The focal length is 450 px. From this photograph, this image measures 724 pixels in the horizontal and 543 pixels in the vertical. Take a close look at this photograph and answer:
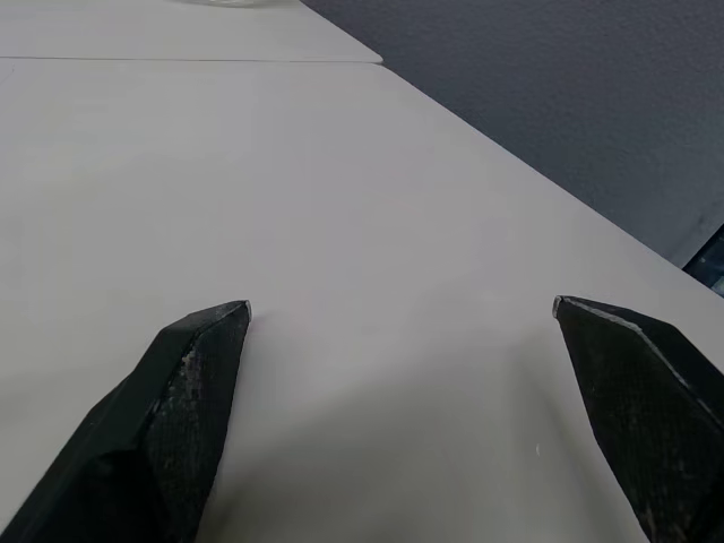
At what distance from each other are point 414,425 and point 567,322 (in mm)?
40

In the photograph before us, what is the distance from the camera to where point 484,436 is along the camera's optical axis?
0.325 feet

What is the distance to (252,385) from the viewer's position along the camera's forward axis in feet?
0.316

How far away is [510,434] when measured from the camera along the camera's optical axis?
100 mm

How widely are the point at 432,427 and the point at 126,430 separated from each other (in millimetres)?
64

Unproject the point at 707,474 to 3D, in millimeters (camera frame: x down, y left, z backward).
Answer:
(27, -48, -60)

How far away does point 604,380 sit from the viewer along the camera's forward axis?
82mm

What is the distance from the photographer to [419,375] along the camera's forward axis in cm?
10.9

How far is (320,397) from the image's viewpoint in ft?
0.329

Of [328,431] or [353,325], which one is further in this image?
[353,325]

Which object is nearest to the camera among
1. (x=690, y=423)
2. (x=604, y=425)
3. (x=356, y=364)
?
(x=690, y=423)

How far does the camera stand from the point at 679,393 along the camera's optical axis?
6.3 centimetres

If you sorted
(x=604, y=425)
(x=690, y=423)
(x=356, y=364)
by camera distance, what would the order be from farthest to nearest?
(x=356, y=364) > (x=604, y=425) > (x=690, y=423)

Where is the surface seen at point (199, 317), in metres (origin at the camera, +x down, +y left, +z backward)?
(0.009, 0.030, -0.086)

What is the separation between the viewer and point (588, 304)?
0.092 m

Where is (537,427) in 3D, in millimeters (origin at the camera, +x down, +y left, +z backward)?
(35, -42, -102)

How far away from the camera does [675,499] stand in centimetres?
6.3

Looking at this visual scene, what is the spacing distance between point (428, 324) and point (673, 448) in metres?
0.065

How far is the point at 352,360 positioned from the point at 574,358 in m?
0.049

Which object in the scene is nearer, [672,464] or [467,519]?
[672,464]

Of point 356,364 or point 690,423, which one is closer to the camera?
point 690,423

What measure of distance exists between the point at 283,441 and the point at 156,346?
1.33 inches
